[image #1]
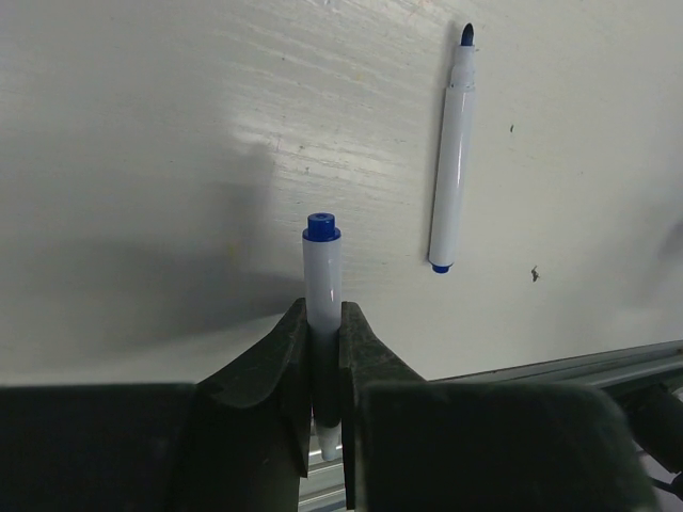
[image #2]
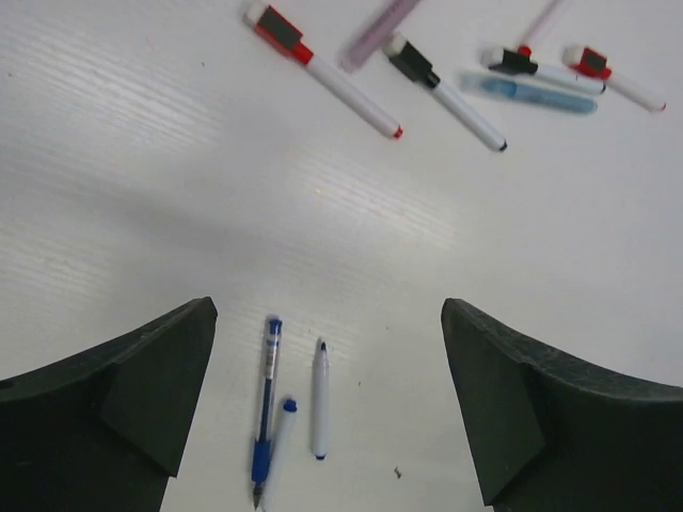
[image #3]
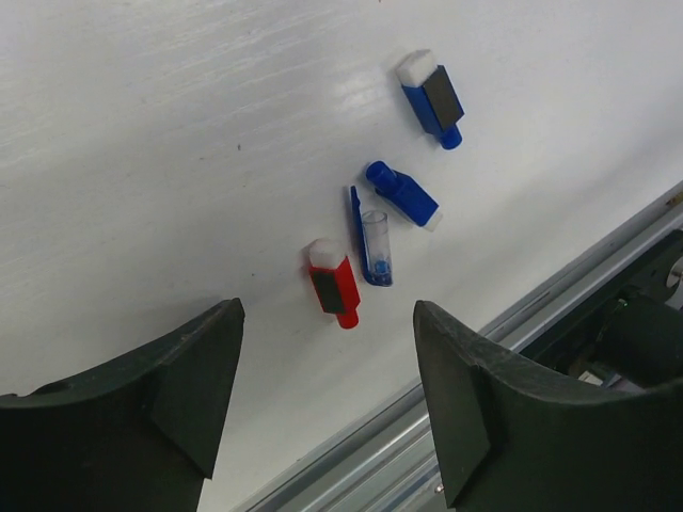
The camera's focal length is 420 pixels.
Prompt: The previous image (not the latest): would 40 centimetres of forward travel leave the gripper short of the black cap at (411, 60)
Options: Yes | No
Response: No

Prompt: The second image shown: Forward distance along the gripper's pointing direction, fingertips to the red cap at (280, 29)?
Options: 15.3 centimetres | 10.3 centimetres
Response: 15.3 centimetres

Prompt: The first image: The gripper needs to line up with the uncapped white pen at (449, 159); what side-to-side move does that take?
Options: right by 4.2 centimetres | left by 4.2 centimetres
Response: right by 4.2 centimetres

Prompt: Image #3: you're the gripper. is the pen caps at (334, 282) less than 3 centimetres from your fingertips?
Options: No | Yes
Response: Yes

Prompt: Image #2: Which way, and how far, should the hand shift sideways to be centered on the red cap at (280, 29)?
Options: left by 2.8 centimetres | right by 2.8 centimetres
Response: left by 2.8 centimetres

